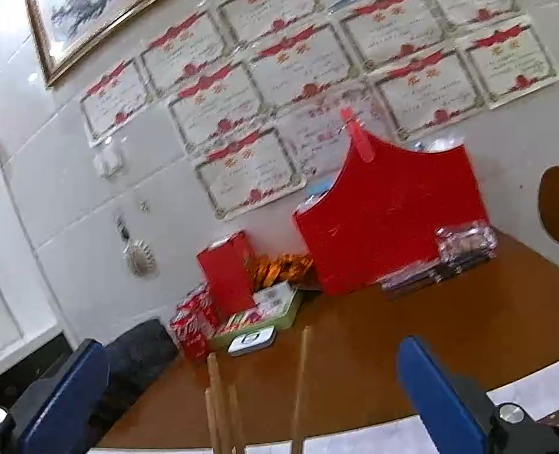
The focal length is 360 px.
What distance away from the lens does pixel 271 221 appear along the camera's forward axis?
101.3cm

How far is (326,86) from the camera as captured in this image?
0.90 m

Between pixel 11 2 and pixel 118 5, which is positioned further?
pixel 11 2

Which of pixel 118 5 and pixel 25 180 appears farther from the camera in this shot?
pixel 25 180

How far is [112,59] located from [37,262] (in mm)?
864

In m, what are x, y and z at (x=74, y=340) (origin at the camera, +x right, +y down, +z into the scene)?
(-0.837, 0.467, 1.271)

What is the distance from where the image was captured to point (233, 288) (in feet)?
3.01

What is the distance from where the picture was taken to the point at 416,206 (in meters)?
0.72

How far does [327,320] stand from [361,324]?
0.09 m

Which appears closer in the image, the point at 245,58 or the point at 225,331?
the point at 225,331

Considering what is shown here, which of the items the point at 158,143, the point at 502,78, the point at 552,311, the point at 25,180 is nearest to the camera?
the point at 552,311

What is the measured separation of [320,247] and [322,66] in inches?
18.80

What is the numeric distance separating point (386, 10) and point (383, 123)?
12.58 inches

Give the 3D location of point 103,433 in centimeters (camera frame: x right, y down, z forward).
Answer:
(-36.2, 43.3, 60.4)

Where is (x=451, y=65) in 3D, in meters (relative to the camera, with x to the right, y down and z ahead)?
(0.461, -0.426, 0.819)

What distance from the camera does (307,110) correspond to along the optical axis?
3.043 feet

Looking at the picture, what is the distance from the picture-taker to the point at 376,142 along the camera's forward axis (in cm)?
70.6

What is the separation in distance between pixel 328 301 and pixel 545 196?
57.7 centimetres

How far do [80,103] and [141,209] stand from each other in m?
0.44

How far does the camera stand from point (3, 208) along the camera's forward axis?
1.21 metres

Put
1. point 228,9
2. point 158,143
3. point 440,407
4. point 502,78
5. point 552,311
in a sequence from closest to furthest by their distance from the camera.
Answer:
1. point 440,407
2. point 552,311
3. point 502,78
4. point 228,9
5. point 158,143

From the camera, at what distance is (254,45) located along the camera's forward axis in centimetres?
91.4

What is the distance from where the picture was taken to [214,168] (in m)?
1.01
